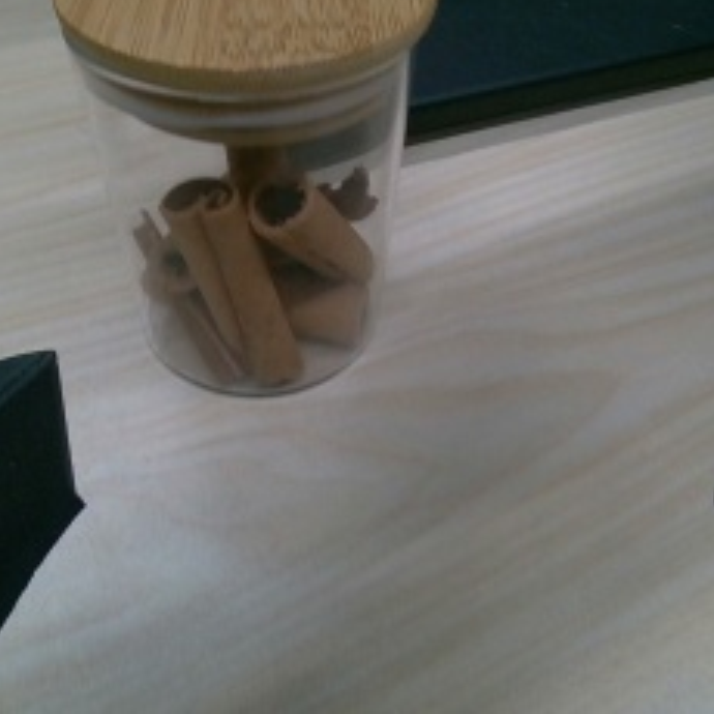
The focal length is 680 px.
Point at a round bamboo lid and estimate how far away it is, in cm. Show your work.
Pixel: (194, 29)
Edge pixels: (66, 31), (420, 31)
Apparent span = 420 - 66 = 354 px
Actual span ≈ 5.6 cm
Distance = focal length · actual span / apparent span = 680 · 5.6 / 354 = 10.8 cm
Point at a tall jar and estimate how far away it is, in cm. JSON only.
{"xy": [243, 66], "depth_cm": 9.9}
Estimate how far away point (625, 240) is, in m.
0.21
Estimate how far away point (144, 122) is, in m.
0.11
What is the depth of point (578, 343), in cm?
18.3
